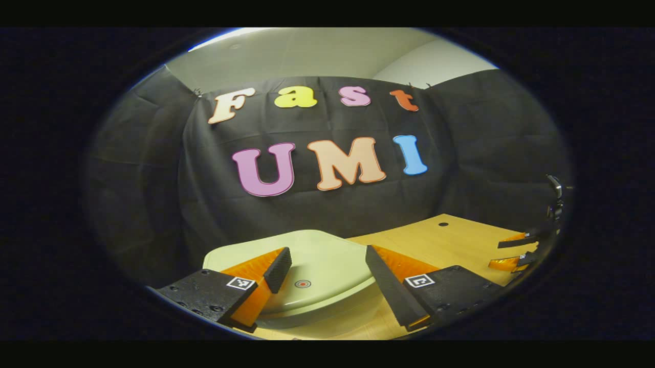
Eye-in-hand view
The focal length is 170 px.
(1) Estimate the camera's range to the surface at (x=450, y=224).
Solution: 66.8 centimeters.
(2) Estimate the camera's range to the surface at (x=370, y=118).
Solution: 83.2 centimeters.
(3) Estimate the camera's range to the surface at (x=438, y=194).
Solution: 80.5 centimeters.
